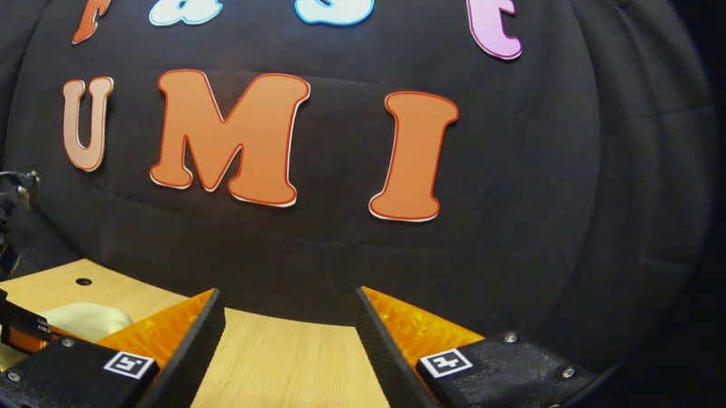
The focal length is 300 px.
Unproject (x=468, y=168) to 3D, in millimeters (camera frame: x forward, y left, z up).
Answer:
(568, -220, 74)

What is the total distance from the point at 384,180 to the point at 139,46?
27.03 inches

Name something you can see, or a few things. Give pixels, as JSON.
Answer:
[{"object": "suitcase", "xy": [88, 319]}]

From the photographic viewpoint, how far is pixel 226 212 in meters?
0.55

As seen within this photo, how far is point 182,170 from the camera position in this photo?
0.52 m

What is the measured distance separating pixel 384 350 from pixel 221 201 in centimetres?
53.4

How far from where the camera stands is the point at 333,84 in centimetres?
50.2

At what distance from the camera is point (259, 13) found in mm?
457

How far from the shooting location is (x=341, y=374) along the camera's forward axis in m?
0.50

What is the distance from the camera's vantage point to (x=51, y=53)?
15.07 inches

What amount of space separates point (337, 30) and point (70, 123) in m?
0.77

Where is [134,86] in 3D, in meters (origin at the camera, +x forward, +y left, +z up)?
(0.462, 0.516, 0.304)

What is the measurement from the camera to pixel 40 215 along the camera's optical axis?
47.6 cm

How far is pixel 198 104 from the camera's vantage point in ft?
1.59

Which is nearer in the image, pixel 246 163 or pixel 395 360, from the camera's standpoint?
pixel 395 360

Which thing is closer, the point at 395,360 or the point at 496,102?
the point at 395,360

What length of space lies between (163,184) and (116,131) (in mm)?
212

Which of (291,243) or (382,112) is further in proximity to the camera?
(291,243)
